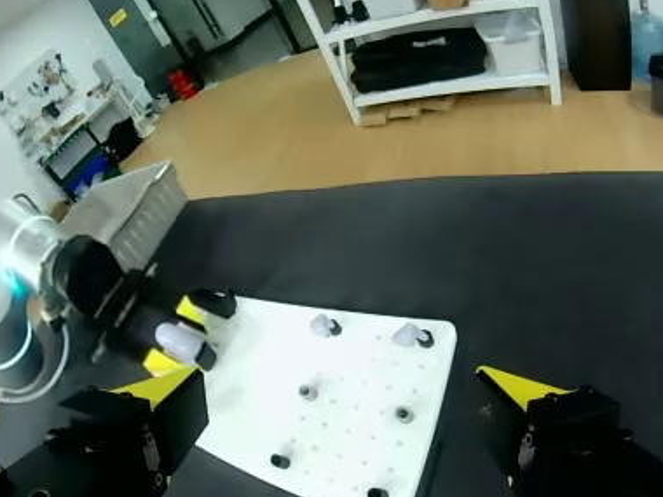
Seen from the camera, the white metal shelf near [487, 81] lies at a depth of 167 centimetres.
